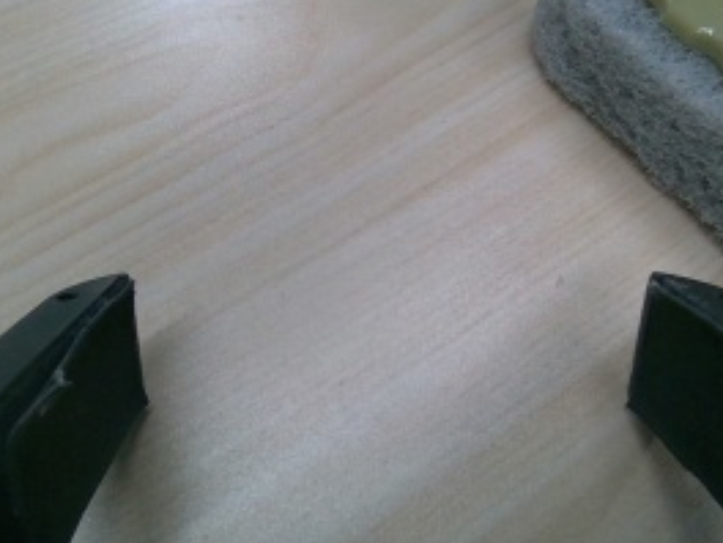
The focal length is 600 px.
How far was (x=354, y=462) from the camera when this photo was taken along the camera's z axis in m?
0.095

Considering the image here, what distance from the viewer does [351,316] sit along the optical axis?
0.107 meters

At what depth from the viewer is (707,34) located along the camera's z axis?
0.366 feet

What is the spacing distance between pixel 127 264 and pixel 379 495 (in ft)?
0.201

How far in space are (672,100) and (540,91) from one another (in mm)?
28

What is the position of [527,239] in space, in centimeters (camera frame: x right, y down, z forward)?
(3.2, -0.6, 11.6)

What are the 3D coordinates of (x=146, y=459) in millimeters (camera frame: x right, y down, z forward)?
(-35, 30, 94)

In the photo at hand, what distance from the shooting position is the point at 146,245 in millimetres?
112

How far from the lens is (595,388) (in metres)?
0.103

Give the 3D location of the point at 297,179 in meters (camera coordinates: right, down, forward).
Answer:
(-0.013, -0.019, 0.120)

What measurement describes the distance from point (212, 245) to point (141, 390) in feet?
0.100

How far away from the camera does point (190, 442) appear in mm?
95

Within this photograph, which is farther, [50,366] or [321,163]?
[321,163]

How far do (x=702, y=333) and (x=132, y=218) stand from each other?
9.7 cm

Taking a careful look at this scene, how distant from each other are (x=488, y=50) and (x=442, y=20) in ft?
0.047

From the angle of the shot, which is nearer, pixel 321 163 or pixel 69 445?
pixel 69 445

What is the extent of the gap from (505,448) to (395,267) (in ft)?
0.121

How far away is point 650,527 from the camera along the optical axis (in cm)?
9.3

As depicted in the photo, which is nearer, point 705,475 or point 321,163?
point 705,475

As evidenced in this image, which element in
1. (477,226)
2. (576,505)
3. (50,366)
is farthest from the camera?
(477,226)

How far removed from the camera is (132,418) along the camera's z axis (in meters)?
0.094

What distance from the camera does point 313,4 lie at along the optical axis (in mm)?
145

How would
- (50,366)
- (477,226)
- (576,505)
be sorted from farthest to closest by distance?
(477,226), (576,505), (50,366)
